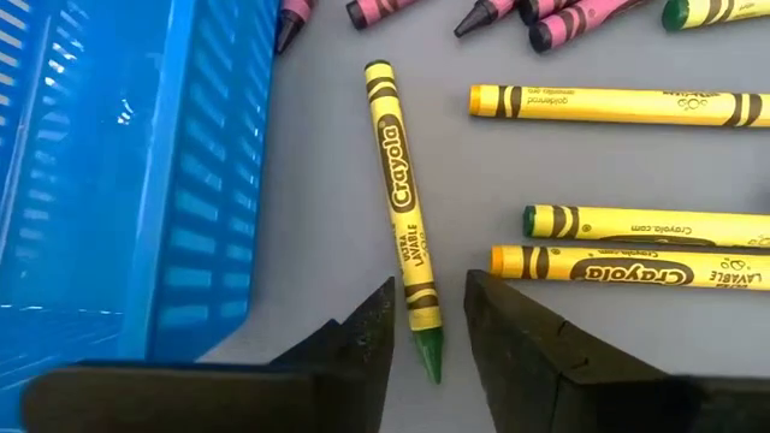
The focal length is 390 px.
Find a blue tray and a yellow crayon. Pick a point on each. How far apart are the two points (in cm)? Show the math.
Blue tray: at (120, 181), depth: about 12.3 cm
Yellow crayon: at (397, 206), depth: about 10.8 cm
Difference in the image plane: about 8.8 cm
Depth difference = 12.3 - 10.8 = 1.5 cm
Total distance = sqrt(difference in the image plane^2 + depth difference^2) = sqrt(8.8^2 + 1.5^2) = 8.9 cm
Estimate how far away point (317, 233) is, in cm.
11.3
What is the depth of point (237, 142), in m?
0.094
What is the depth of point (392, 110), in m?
0.112
